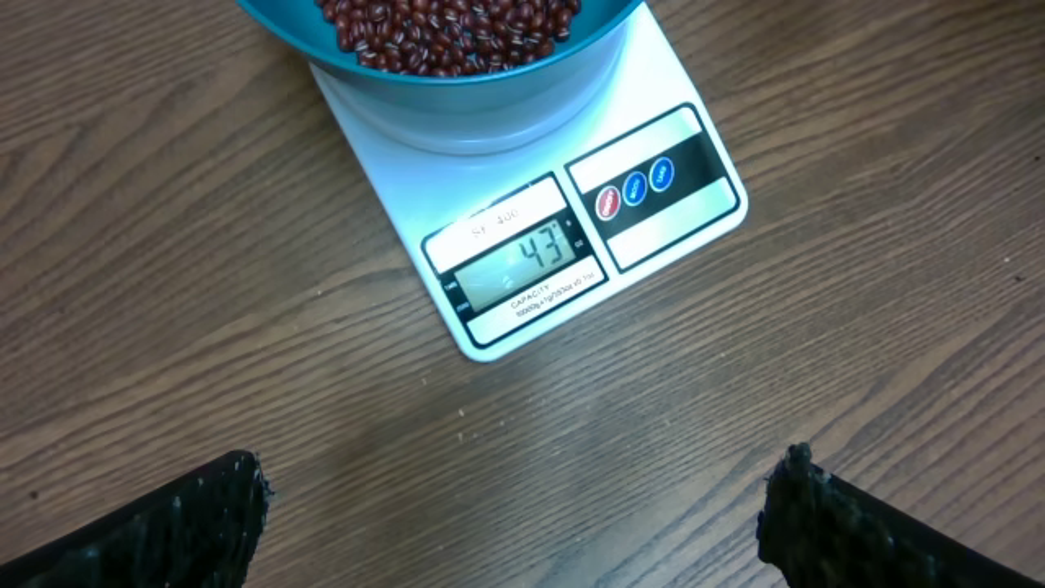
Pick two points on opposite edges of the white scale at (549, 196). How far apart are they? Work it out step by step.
Physical size ≈ 14.9 cm
Opposite edges: (393, 220), (681, 67)
Size in pixels = √((681 - 393)² + (220 - 67)²) = 326 px
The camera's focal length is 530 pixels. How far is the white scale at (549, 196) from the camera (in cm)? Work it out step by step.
Depth = focal length · physical size / size in pixels = 530 · 14.9 / 326 = 24.2 cm
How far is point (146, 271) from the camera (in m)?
0.24
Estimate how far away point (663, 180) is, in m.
0.24
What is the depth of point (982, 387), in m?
0.26
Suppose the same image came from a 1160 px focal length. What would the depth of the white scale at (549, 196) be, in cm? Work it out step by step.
Depth = focal length · physical size / size in pixels = 1160 · 14.9 / 326 = 53.0 cm
